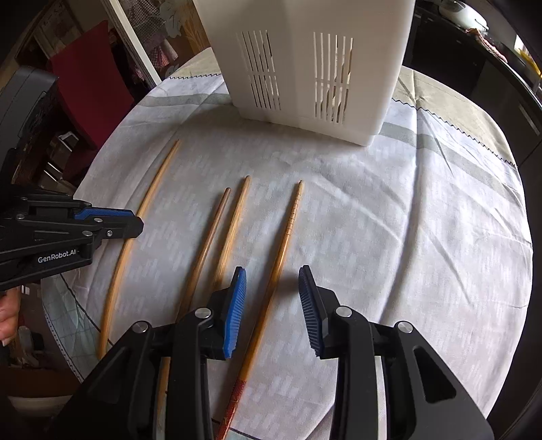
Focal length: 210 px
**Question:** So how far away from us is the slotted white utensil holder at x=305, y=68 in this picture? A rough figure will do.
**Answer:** around 11 cm

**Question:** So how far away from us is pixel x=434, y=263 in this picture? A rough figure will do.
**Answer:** around 11 cm

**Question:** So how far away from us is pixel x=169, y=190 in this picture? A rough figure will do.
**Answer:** around 17 cm

